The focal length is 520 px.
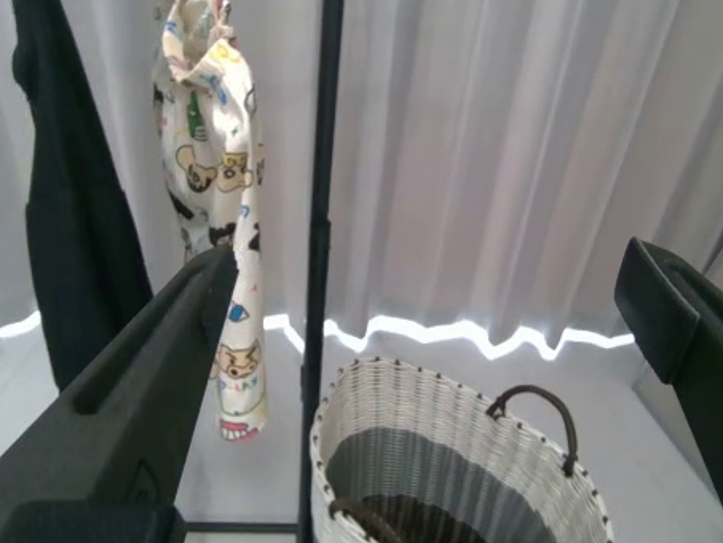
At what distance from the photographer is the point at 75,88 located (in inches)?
21.29

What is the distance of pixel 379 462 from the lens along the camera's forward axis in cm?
94.5

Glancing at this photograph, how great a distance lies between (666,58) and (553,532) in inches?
46.30

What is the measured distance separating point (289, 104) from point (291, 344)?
2.225 ft

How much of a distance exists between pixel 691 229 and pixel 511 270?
58.5 cm

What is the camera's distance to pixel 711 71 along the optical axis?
1.286 metres

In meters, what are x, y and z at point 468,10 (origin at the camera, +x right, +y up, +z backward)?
(0.252, 0.611, -1.174)

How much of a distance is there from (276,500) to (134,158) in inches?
36.46

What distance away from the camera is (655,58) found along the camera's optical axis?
1239 millimetres

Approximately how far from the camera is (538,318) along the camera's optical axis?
173.8 cm

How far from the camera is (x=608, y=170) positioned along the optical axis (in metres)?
1.425

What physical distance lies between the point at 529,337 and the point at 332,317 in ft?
2.148

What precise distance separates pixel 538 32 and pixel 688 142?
0.581m

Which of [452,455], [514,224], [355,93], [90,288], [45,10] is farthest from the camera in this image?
[514,224]

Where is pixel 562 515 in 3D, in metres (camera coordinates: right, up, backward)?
(0.293, -0.353, -0.726)

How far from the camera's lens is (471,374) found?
1.522 metres

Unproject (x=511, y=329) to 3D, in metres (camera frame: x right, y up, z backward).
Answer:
(0.509, -0.194, -1.707)

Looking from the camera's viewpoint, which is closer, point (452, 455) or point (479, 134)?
point (452, 455)

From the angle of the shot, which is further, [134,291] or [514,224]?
[514,224]

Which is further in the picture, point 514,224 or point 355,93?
point 514,224

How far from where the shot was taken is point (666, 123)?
1357mm

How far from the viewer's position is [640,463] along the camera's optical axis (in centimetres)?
130.0

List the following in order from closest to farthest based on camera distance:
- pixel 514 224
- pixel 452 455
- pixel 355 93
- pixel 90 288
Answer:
pixel 90 288 → pixel 452 455 → pixel 355 93 → pixel 514 224
